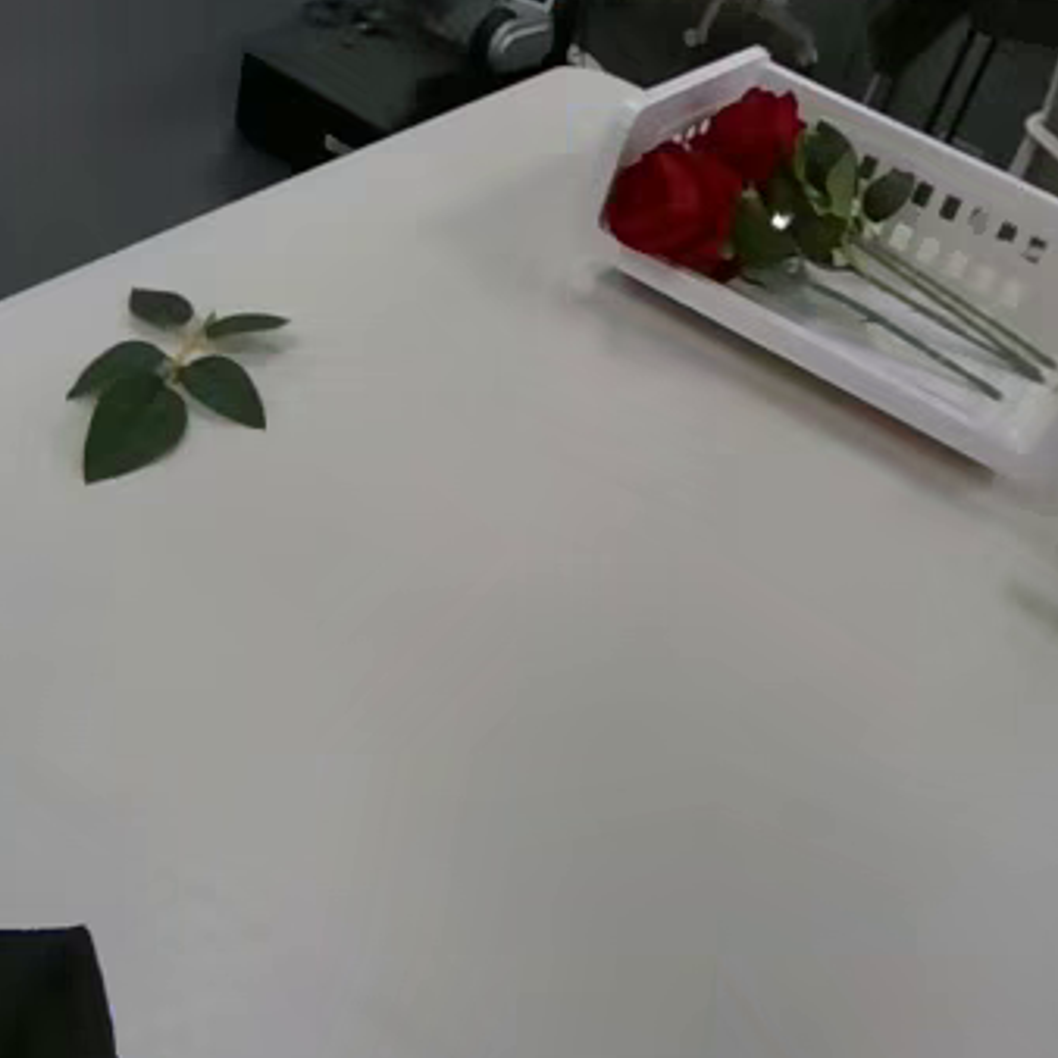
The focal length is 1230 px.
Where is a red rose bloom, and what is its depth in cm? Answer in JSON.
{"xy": [759, 136], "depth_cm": 90.2}
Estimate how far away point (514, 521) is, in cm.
63.2
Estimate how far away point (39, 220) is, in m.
2.088
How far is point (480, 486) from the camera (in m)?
0.645
